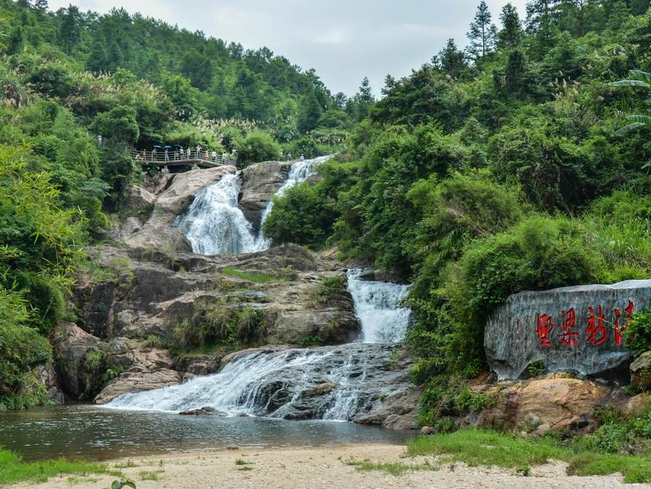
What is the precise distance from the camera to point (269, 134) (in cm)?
6732

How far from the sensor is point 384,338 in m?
22.2

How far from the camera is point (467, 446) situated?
921 cm

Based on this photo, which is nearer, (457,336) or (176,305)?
(457,336)

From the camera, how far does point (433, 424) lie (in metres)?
12.8

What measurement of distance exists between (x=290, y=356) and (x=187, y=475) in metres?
11.3

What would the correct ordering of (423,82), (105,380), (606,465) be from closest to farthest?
(606,465) < (105,380) < (423,82)

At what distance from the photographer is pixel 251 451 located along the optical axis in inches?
417

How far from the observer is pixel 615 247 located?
540 inches

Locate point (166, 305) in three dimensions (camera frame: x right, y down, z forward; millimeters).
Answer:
(-5717, 2196, 23918)

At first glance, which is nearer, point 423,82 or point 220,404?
point 220,404

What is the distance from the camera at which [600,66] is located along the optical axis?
105 feet

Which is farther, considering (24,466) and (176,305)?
(176,305)

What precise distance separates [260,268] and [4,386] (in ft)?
34.3

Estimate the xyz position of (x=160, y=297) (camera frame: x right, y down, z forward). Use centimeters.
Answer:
(-623, 200, 2505)

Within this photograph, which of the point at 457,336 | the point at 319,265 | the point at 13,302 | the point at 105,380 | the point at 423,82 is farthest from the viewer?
the point at 423,82

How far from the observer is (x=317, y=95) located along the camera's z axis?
73282 mm

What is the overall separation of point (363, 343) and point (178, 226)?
19643 mm

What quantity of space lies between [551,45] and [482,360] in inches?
1462

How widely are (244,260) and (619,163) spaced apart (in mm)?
14733

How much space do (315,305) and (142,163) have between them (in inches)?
1111

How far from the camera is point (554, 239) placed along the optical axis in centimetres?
1206

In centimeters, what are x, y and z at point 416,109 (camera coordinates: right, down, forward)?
(500, -741, 3625)
